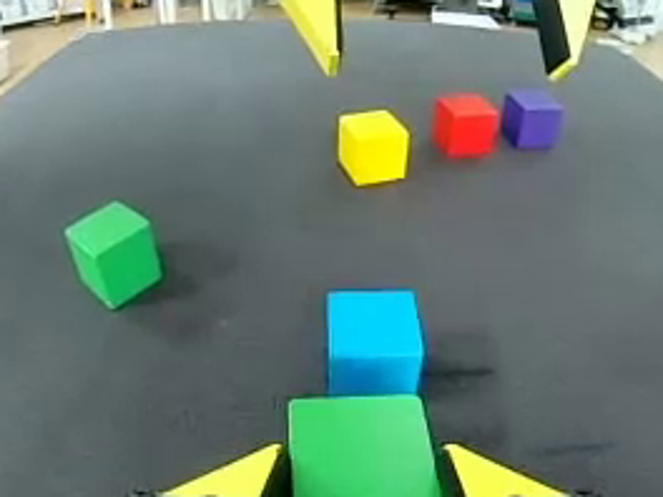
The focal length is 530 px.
A person facing the same way as the camera: which side of the purple cube near [531, 121] is the blue cube near [375, 330] on for them, left or right?
A. left B. right
A
If the purple cube near [531, 121] were picked up and set down right beside the blue cube near [375, 330], would it have moved mostly away from the camera or toward the camera?
A. away from the camera B. toward the camera
B
For a narrow frame that holds only half the photo, left or right, which half should go in so the purple cube near [531, 121] is included?
A. left B. right
B
Which fits the blank to make this false, farther from or closer to: 'the green cube near [357, 448] is ___ the camera than the blue cube near [375, 330]'?
A. farther from B. closer to
A
